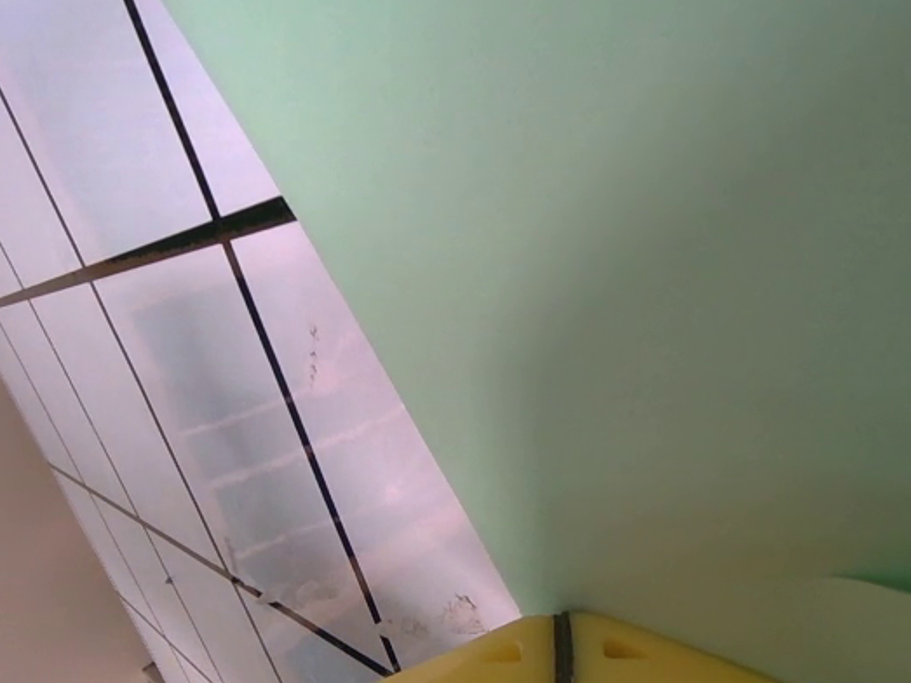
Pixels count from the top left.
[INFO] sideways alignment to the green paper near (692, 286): 1cm right
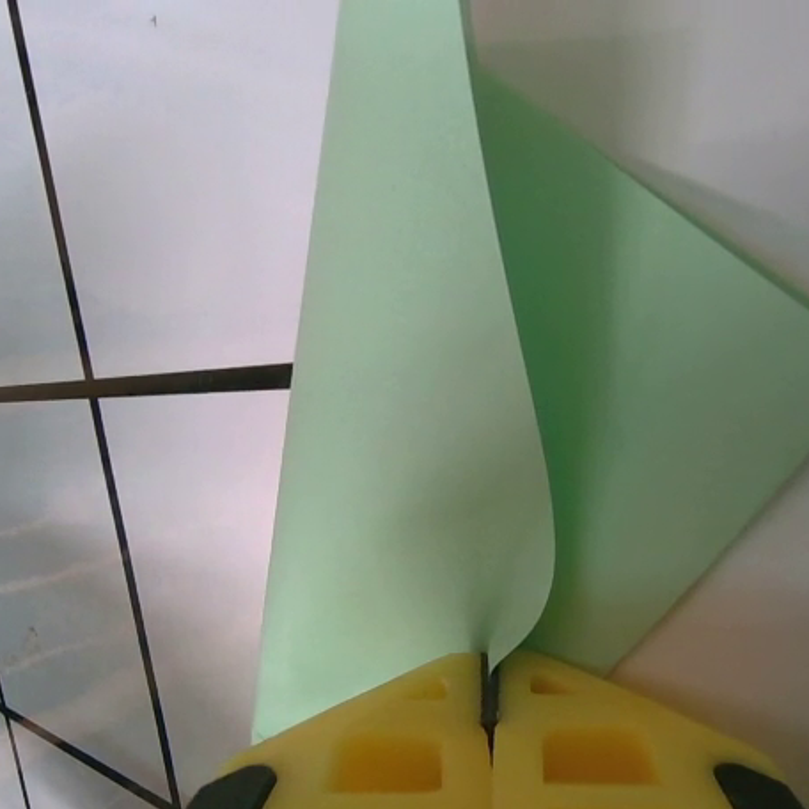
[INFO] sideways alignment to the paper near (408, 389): 1cm left
